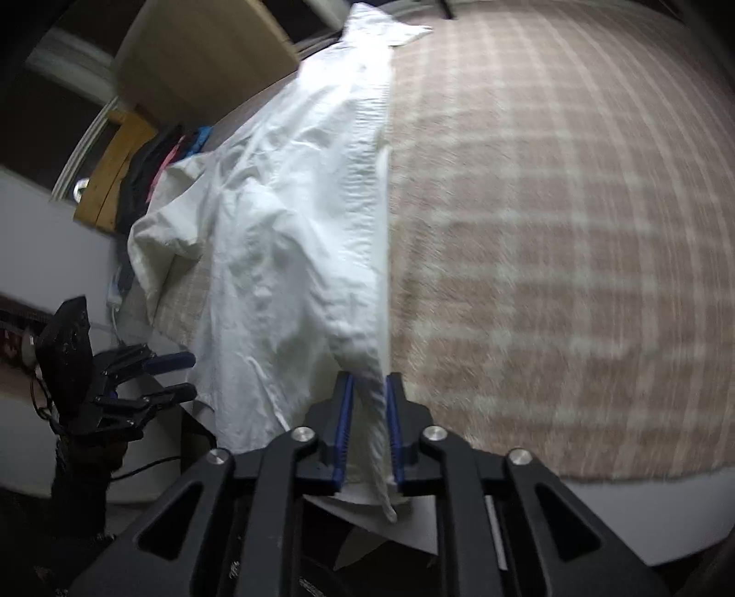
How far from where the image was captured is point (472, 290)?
15.0cm

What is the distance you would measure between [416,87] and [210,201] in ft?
0.940

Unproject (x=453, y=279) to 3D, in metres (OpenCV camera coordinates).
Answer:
(0.049, -0.016, 0.157)

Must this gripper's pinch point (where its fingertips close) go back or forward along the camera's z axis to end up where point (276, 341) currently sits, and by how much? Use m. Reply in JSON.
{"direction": "forward", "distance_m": 0.028}

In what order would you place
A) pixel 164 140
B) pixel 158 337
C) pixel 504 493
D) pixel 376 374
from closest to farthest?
1. pixel 504 493
2. pixel 376 374
3. pixel 158 337
4. pixel 164 140

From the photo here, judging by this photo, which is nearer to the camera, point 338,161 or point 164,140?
point 338,161

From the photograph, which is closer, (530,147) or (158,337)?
(530,147)

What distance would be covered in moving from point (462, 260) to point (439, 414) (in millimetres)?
88

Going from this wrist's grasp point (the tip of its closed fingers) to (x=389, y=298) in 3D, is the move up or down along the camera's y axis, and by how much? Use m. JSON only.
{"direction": "up", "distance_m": 0.042}

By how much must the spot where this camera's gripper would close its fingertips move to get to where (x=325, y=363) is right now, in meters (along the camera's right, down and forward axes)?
(-0.022, -0.009, 0.005)

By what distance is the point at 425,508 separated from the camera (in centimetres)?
12.9

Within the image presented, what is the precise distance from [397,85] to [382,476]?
1.104 ft

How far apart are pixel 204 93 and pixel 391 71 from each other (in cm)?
58.7

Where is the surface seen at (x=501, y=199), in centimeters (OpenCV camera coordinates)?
(8.3, -6.7, 15.3)

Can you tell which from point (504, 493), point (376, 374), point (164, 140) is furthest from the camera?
point (164, 140)

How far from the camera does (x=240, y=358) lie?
0.171 m

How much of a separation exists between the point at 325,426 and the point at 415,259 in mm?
119

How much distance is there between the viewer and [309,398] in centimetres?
14.1

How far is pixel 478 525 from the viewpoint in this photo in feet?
0.147

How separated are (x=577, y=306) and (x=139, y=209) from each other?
752mm

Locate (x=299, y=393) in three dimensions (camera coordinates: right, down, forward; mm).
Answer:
(-37, 47, 146)

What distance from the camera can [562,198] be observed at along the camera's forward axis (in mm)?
133

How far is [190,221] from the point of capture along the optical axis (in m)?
0.331

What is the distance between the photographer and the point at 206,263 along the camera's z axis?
0.310 meters

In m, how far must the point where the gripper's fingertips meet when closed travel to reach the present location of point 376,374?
0.014

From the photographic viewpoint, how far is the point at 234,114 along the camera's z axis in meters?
0.465
